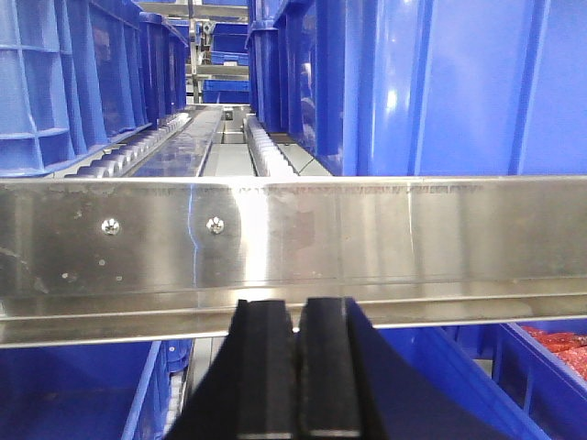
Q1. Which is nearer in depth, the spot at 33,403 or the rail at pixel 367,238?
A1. Going with the rail at pixel 367,238.

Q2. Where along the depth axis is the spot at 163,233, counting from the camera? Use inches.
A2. Somewhere near 9.9 in.

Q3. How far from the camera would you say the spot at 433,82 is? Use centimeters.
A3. Close to 27.3 cm.

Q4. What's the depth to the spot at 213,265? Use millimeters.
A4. About 258 mm.

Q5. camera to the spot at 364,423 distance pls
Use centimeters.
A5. About 7.1 cm.

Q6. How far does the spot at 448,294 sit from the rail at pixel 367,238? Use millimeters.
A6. About 64 mm, straight-line.

